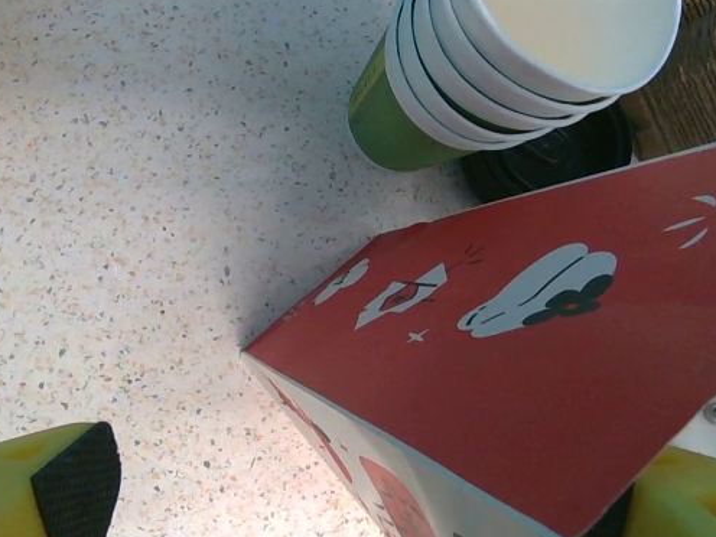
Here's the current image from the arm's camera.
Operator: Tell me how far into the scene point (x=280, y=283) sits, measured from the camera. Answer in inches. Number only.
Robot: 12.7
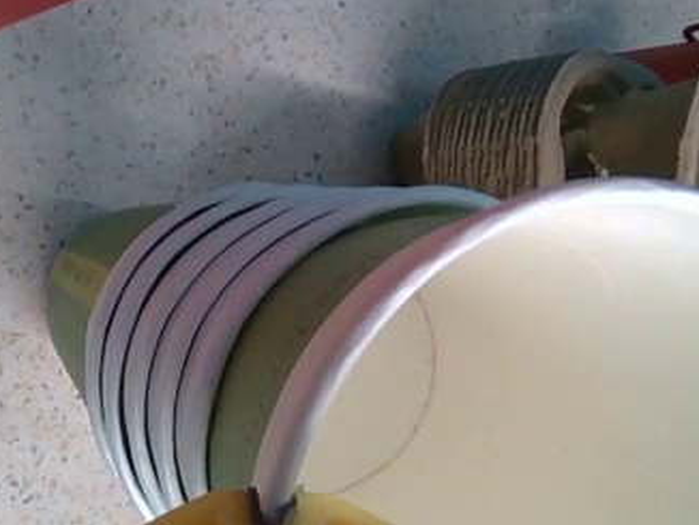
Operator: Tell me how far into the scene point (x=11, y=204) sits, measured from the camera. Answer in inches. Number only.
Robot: 10.6
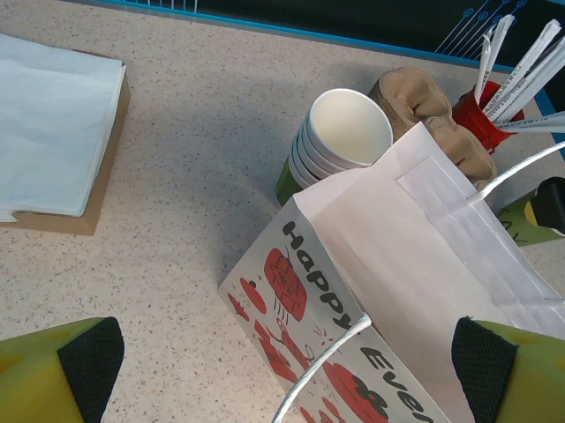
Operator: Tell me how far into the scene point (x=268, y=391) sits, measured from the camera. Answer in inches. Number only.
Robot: 14.8
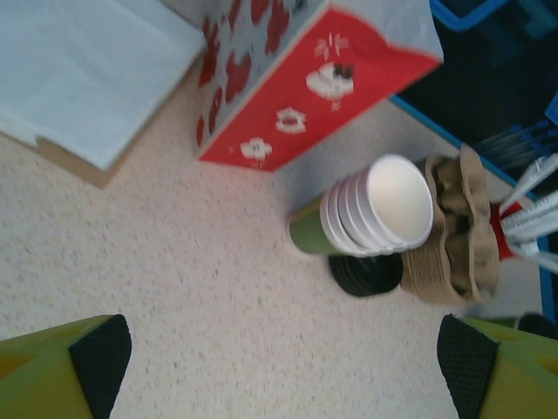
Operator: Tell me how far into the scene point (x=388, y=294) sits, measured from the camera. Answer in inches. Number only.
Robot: 20.3
